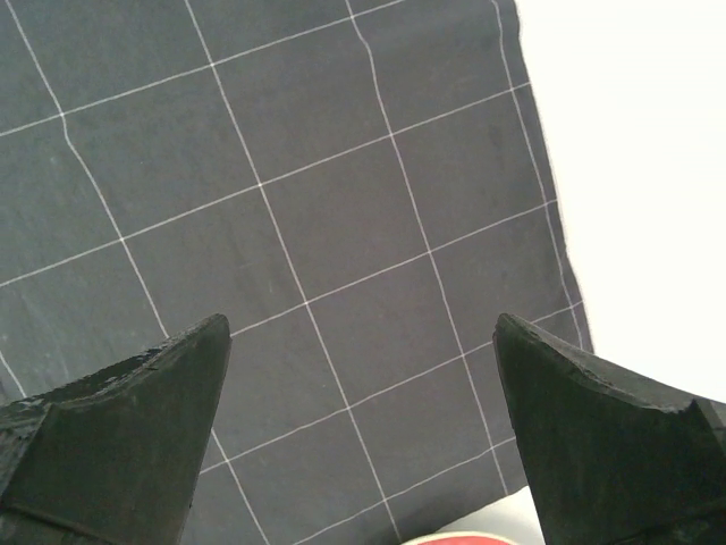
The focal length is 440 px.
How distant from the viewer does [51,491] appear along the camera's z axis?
0.210 ft

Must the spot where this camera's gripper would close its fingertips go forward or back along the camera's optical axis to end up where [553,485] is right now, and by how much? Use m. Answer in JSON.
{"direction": "back", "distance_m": 0.045}

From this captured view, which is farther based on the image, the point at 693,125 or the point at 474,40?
the point at 693,125

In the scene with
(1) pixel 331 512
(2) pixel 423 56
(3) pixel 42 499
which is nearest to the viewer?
(3) pixel 42 499

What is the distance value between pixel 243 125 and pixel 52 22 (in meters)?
0.122

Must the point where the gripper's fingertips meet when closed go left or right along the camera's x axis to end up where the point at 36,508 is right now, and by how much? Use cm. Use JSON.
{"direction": "left", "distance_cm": 4.5}

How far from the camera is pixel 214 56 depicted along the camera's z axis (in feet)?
0.922

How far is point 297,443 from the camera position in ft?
1.078

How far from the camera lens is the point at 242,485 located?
0.325m

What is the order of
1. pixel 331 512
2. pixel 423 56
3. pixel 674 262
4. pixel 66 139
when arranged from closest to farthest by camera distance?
pixel 66 139 → pixel 423 56 → pixel 331 512 → pixel 674 262

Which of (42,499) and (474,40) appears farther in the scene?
(474,40)

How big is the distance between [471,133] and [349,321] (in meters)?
0.162

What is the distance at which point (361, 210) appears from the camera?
313 mm

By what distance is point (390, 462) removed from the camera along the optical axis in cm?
34.5

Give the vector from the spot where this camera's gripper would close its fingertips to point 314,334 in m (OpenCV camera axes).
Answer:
(-0.035, 0.028, 0.170)

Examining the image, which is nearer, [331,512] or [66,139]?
[66,139]

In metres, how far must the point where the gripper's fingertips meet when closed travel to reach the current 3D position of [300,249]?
0.168

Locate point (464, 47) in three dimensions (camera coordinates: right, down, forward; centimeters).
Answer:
(6.9, -15.9, 31.0)

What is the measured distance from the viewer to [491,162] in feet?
1.069

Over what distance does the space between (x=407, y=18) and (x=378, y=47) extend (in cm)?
2.9

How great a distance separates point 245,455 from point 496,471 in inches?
7.97

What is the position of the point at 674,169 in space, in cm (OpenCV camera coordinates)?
(25.4, -8.5, 36.2)

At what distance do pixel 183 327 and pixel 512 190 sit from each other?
0.842 feet

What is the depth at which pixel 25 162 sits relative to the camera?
270 mm

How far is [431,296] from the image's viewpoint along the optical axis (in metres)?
0.332

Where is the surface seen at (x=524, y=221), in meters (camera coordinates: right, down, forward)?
(0.121, -0.038, 0.337)

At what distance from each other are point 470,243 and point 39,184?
289 millimetres
